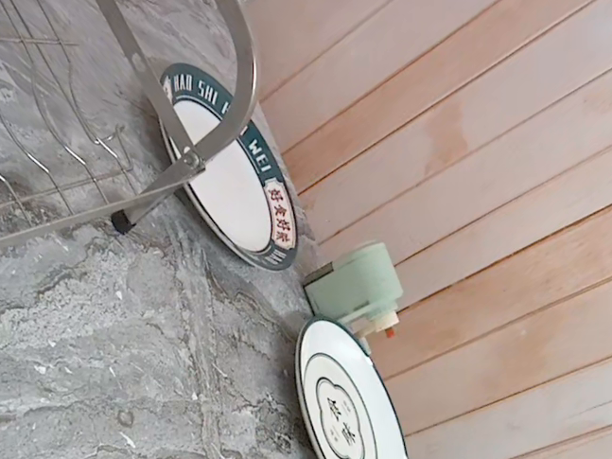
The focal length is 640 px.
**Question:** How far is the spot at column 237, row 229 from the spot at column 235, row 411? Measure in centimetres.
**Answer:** approximately 18.4 centimetres

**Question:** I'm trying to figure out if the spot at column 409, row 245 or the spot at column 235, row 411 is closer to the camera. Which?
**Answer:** the spot at column 235, row 411

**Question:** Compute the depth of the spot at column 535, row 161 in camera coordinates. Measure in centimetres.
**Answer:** approximately 75.6 centimetres

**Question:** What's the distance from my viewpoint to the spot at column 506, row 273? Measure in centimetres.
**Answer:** approximately 76.0 centimetres

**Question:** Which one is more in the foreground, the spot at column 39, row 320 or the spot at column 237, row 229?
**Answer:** the spot at column 39, row 320

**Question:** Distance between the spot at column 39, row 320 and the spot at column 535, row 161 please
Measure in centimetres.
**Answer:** approximately 58.1 centimetres

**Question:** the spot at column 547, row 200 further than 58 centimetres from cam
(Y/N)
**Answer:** Y

